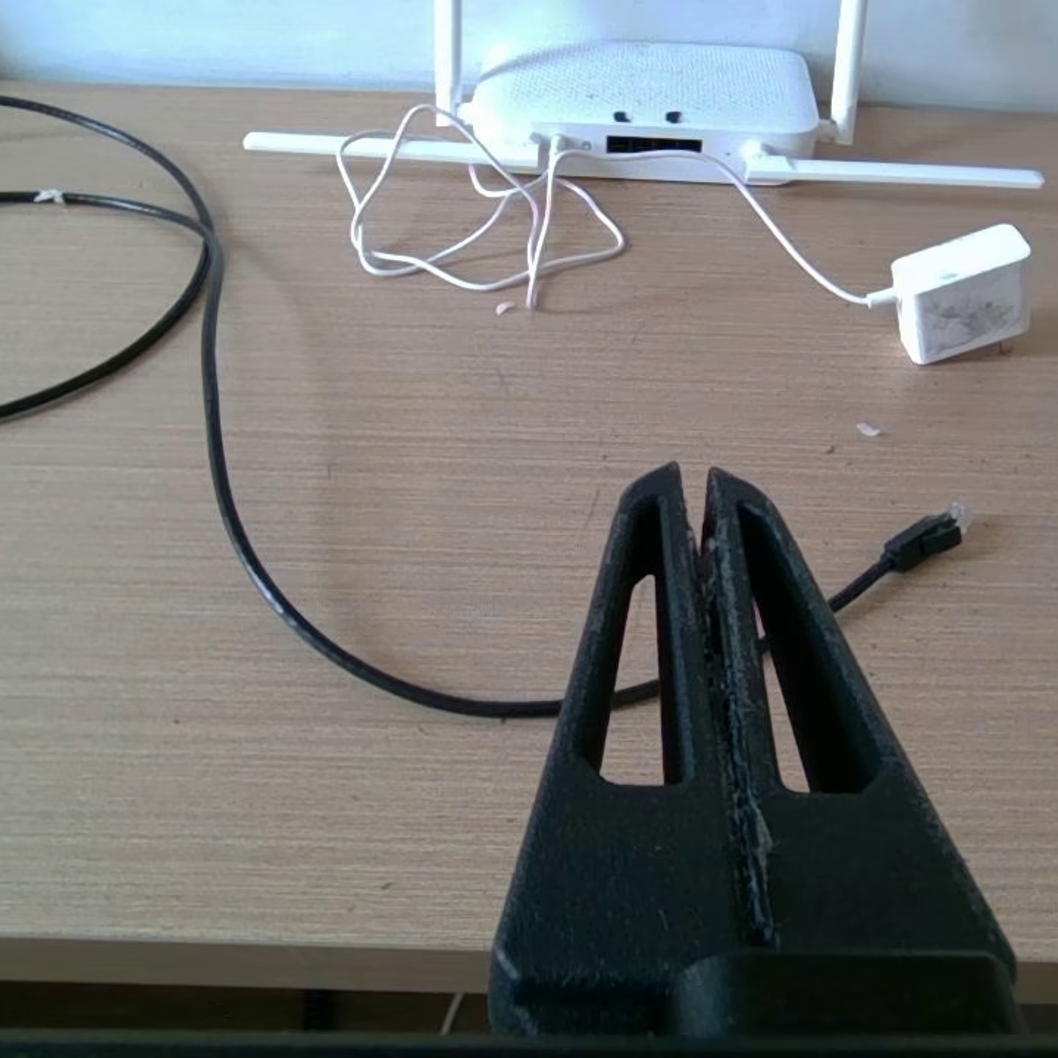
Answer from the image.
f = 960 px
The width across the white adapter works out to 6.0cm.
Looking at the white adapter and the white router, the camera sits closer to the white adapter.
